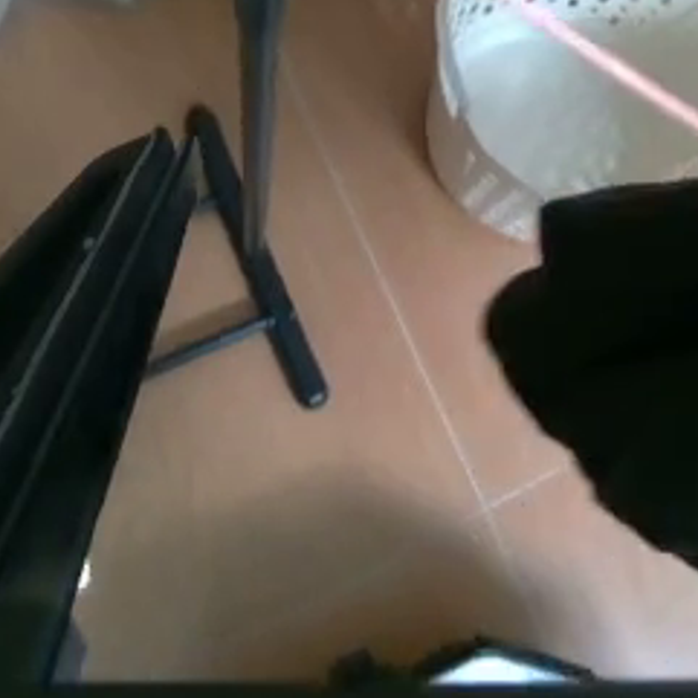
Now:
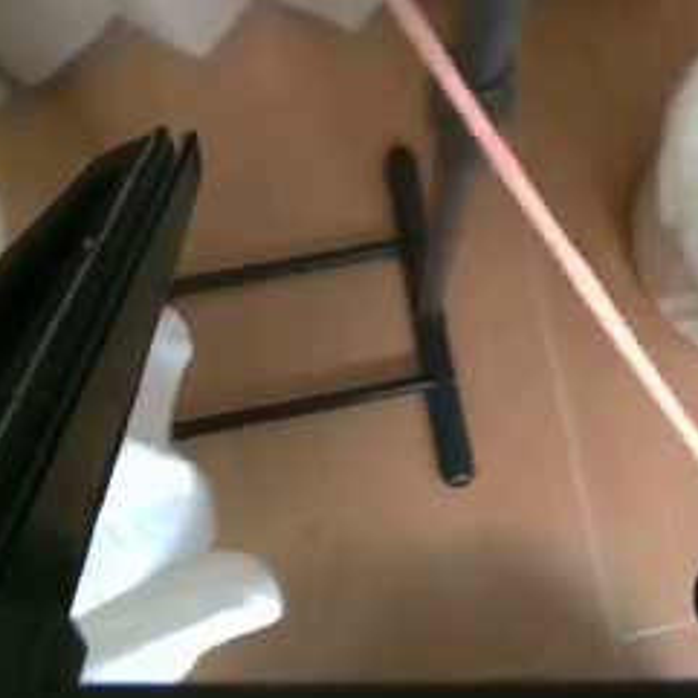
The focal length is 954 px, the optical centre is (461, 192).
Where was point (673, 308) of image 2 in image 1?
[475, 200]
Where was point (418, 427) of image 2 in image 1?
[266, 362]
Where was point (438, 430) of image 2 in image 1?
[286, 360]
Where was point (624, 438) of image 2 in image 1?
[457, 331]
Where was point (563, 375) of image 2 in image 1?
[392, 286]
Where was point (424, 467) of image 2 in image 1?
[279, 398]
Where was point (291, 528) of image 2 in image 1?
[165, 484]
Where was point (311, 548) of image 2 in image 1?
[189, 497]
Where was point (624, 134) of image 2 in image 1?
[403, 61]
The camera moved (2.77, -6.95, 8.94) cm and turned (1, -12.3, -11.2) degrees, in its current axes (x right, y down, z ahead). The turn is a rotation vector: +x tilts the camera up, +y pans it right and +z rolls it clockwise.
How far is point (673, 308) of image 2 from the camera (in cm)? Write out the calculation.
Same point in image 1: (475, 200)
Lens distortion: small
With the camera's turn undone = (475, 200) rotated by (-1, 12.3, 11.2) degrees = (679, 240)
Shift in y = 240 - 308 = -68 px
Pixels from centre = 240 - 192 = 48 px
Depth = (focal length * move down - pixels from centre * move ahead) / shift = (954 * (-6.95) - 48 * 8.94) / (-68) = (-6630.3 - 429.12) / (-68) = -7059.42 / (-68) = 103.8 cm
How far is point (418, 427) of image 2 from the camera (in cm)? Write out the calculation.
Same point in image 1: (266, 362)
Lens distortion: small
With the camera's turn undone = (266, 362) rotated by (-1, 12.3, 11.2) degrees = (442, 354)
Shift in y = 354 - 427 = -73 px
Pixels from centre = 354 - 192 = 162 px
Depth = (focal length * move down - pixels from centre * move ahead) / shift = (954 * (-6.95) - 162 * 8.94) / (-73) = (-6630.3 - 1448.28) / (-73) = -8078.58 / (-73) = 110.7 cm
